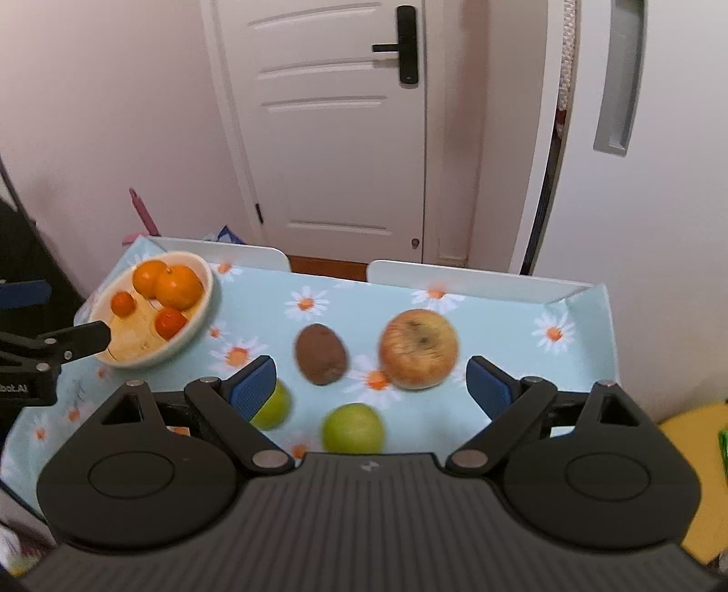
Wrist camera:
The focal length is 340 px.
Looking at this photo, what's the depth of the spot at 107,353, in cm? 33.0 cm.
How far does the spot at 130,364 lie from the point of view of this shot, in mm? 297 mm.
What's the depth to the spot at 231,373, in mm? 330 mm.
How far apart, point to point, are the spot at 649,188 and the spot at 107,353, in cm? 70.4 cm.
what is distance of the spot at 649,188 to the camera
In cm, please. 29.6 cm.
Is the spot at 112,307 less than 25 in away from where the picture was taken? Yep.
